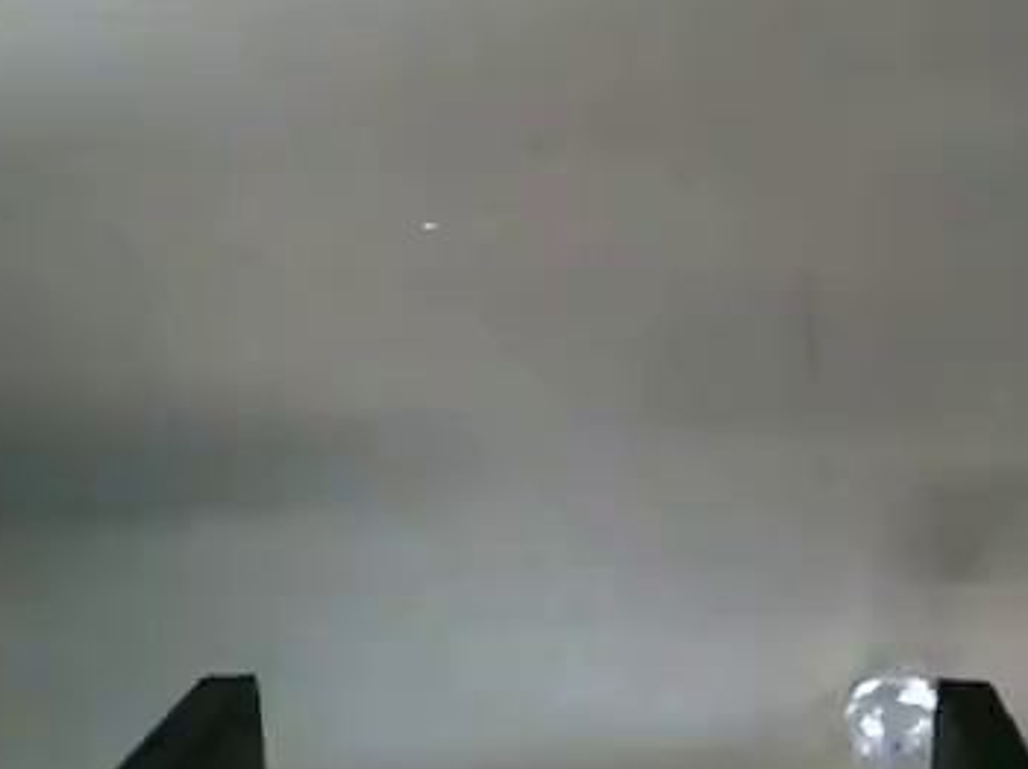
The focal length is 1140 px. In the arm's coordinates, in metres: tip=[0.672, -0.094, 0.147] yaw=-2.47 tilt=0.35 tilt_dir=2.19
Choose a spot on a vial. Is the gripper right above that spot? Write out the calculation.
Vial: at (891, 717)
Going straight down, the gripper lands at: (652, 268)
Error right in the picture ≈ 0.072 m
Error up in the picture ≈ -0.152 m
Picture right, in the arm's axes = (cos(yaw), sin(yaw)) = (cos(-2.47), sin(-2.47)) = (-0.783, -0.622)
Picture up, in the arm's axes = (-sin(yaw), cos(yaw)) = (0.622, -0.783)
Move = error right · picture right + error up · picture up = 0.072 · (-0.783, -0.622) + (-0.152) · (0.622, -0.783) = (-0.151, 0.074) m
Target = tip + move = (0.672, -0.094) + (-0.151, 0.074) = (0.521, -0.020) m
Distance to move = √((-0.151)² + 0.074²) = 0.168 m
Lined up (within 0.02 m)? 0.168 ≥ 0.02, so no
